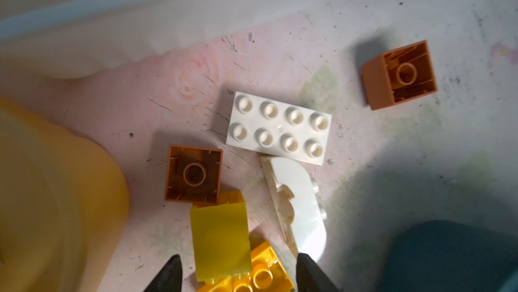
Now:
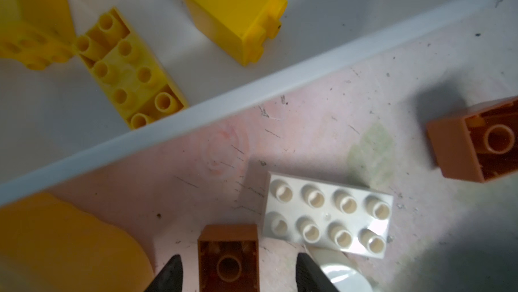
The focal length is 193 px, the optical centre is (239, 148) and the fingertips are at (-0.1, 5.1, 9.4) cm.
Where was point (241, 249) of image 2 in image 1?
[206, 157]
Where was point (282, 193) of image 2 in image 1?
[244, 106]
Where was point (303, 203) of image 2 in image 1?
[261, 115]
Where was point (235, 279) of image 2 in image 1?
[199, 184]
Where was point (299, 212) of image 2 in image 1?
[258, 124]
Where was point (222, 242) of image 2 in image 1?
[191, 149]
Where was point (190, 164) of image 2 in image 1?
[164, 88]
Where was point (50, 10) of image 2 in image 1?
out of view
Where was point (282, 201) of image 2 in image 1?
[244, 112]
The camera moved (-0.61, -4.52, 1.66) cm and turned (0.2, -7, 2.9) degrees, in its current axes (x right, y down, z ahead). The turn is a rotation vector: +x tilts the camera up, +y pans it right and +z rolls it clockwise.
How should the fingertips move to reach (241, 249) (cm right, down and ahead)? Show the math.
Same point in image 1: (206, 157)
Lens distortion: small
With the camera's turn undone = (206, 157) rotated by (-0.2, 7, -2.9) degrees = (230, 159)
Disparity in y = 159 - 249 = -90 px
Pixels from centre = 159 - 148 = 11 px
Depth = (focal length * move down - pixels from centre * move ahead) / disparity = (193 * (-4.52) - 11 * 1.66) / (-90) = (-872.36 - 18.26) / (-90) = -890.62 / (-90) = 9.9 cm
Right of the camera: about 0.1 cm
Down from the camera: about 4.8 cm
Offset = (right, down, depth) - fingertips = (0.1, 4.8, 9.9) - (-0.1, 5.1, 9.4) = (0.2, -0.3, 0.5) cm
Between the fingers? maybe
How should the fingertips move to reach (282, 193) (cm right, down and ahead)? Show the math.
Same point in image 1: (244, 106)
Lens distortion: small, but non-square pixels can throw off triangulation
Estimated depth: about 10.0 cm
Right of the camera: about 2.2 cm
Down from the camera: about 2.1 cm
Offset = (right, down, depth) - fingertips = (2.2, 2.1, 10.0) - (-0.1, 5.1, 9.4) = (2.3, -3.0, 0.6) cm
Between the fingers? no
